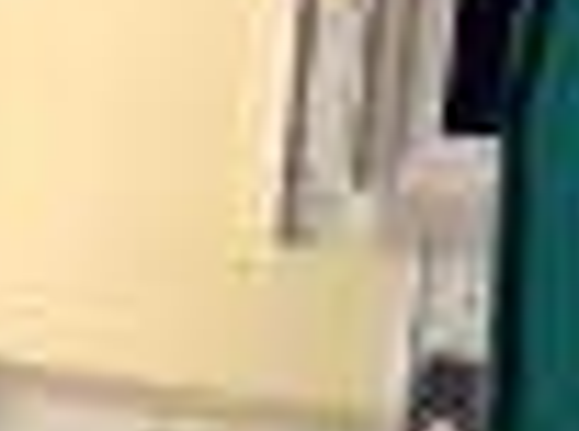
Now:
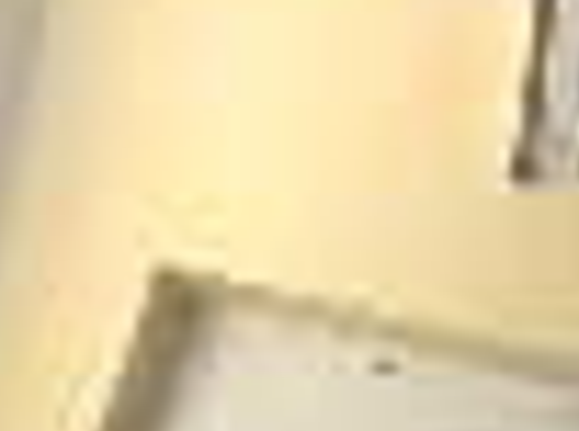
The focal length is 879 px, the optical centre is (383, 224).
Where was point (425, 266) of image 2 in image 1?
[195, 334]
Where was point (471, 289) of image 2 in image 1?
[242, 353]
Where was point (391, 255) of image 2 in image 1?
[161, 325]
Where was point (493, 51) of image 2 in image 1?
[252, 118]
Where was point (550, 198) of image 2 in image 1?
[316, 257]
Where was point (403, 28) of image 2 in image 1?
[165, 96]
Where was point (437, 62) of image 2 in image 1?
[199, 128]
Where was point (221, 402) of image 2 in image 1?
out of view
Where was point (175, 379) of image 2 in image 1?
out of view
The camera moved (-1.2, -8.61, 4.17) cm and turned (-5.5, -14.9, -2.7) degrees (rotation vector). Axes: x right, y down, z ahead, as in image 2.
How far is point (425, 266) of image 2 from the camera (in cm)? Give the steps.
Same point in image 1: (195, 334)
Lens distortion: small
Corrected for the turn = (195, 334) rotated by (5.5, 14.9, 2.7) degrees = (424, 244)
Disparity in y = 244 - 266 = -22 px
Pixels from centre = 244 - 224 = 20 px
Depth = (focal length · move down - pixels from centre · move ahead) / disparity = (879 · (-8.61) - 20 · 4.17) / (-22) = (-7568.19 - 83.4) / (-22) = -7651.59 / (-22) = 347.8 cm
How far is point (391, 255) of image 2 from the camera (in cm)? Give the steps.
Same point in image 1: (161, 325)
Lens distortion: small
Corrected for the turn = (161, 325) rotated by (5.5, 14.9, 2.7) degrees = (392, 233)
Disparity in y = 233 - 255 = -22 px
Pixels from centre = 233 - 224 = 9 px
Depth = (focal length · move down - pixels from centre · move ahead) / disparity = (879 · (-8.61) - 9 · 4.17) / (-22) = (-7568.19 - 37.53) / (-22) = -7605.72 / (-22) = 345.7 cm
